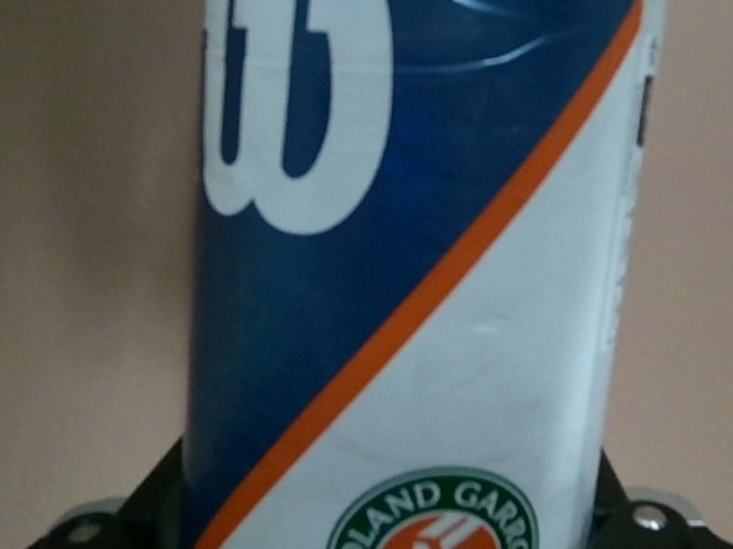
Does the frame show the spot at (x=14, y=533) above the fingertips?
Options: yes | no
no
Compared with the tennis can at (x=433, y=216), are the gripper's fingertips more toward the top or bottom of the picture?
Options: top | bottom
bottom
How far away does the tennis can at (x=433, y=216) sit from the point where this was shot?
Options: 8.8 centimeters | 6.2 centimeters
8.8 centimeters
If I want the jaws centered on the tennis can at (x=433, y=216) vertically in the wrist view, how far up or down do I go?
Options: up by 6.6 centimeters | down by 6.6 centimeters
up by 6.6 centimeters
